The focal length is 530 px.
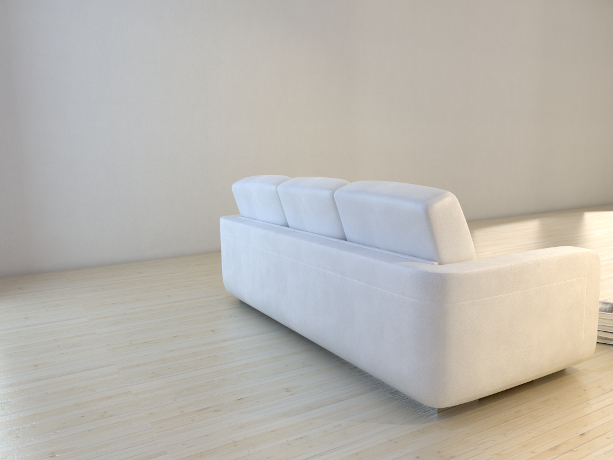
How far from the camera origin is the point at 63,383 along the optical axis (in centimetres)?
236

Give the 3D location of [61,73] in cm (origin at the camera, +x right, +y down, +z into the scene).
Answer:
(-210, -134, 455)

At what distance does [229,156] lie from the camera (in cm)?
541

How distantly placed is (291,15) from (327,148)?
1.44m

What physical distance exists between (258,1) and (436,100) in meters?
2.61

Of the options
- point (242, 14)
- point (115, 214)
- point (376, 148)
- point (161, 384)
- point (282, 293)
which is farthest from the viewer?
point (376, 148)

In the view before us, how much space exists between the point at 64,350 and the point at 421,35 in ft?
17.9

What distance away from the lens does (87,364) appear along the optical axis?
8.42 feet

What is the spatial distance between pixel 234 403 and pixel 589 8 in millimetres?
8498

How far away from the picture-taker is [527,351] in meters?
2.05

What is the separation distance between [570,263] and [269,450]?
137 cm

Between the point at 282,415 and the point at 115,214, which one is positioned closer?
the point at 282,415

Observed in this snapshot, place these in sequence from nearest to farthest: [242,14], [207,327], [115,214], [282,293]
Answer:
[282,293]
[207,327]
[115,214]
[242,14]

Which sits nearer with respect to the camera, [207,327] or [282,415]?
[282,415]

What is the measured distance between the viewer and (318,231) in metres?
2.69

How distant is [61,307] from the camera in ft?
11.6

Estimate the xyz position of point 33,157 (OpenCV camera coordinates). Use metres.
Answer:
(-2.32, -0.61, 4.52)

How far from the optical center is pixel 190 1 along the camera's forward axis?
198 inches

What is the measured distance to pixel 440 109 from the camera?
6.77 m

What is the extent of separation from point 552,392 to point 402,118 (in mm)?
4763

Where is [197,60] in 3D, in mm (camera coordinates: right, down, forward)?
(-1050, -1635, 5132)

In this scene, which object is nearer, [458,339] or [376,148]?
[458,339]

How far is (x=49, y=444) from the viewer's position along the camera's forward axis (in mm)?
1861
